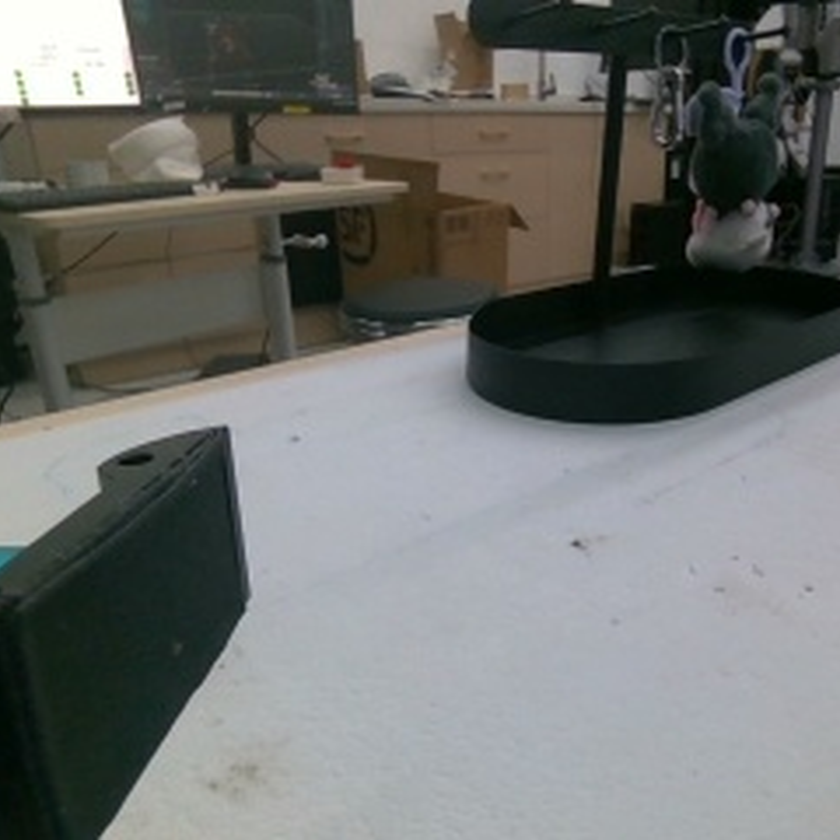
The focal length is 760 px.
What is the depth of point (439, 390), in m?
0.407
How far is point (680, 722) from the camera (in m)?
0.184
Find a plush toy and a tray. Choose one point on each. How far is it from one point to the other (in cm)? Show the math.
Plush toy: pixel (736, 152), depth ≈ 49.7 cm
Tray: pixel (596, 341), depth ≈ 49.0 cm
Gap across the image ≈ 15.6 cm
Depth gap = 49.7 − 49.0 = 0.7 cm
Straight-line distance = √(gap across the image² + depth gap²) = √(15.6² + 0.7²) = 15.6 cm
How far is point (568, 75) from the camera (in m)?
3.287
